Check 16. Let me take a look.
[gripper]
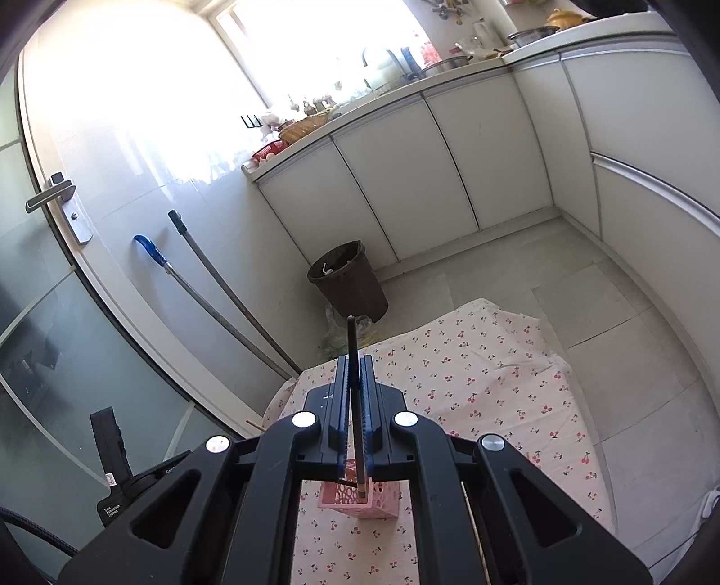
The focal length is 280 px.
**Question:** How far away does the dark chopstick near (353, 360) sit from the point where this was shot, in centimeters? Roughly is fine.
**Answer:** Roughly 12cm.

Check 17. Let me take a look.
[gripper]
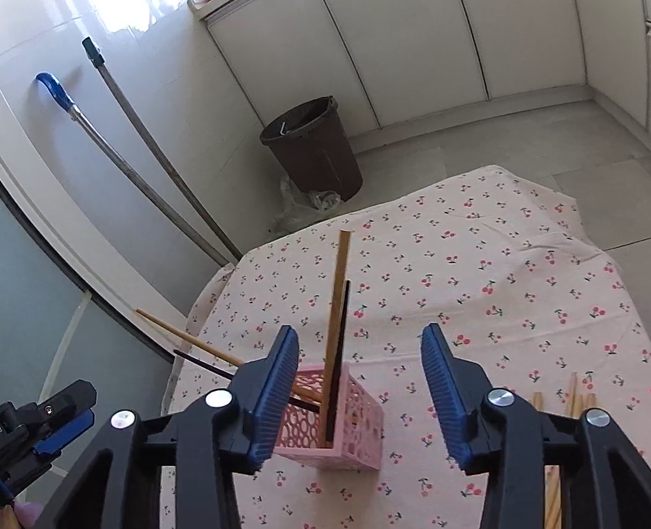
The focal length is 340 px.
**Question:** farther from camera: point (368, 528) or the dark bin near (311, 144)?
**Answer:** My answer is the dark bin near (311, 144).

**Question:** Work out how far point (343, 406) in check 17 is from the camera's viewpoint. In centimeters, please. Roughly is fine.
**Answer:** I'd estimate 23cm.

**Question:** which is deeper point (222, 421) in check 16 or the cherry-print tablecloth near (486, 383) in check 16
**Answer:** Point (222, 421) in check 16, I'd say.

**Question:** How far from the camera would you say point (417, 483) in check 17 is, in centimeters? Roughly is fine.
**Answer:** Approximately 25cm.

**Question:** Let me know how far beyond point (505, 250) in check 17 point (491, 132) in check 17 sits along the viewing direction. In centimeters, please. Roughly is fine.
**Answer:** That's about 63cm.

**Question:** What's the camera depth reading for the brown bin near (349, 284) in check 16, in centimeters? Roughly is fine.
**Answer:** Roughly 104cm from the viewpoint.

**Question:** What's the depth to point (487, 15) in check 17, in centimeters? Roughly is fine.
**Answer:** I'd say 73cm.

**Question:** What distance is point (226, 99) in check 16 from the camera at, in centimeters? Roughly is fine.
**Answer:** 107cm.

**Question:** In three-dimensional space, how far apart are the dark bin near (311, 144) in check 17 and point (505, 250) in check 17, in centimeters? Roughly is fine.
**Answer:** They're about 68cm apart.

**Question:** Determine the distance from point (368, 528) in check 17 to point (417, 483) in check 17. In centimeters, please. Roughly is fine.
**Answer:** 6cm

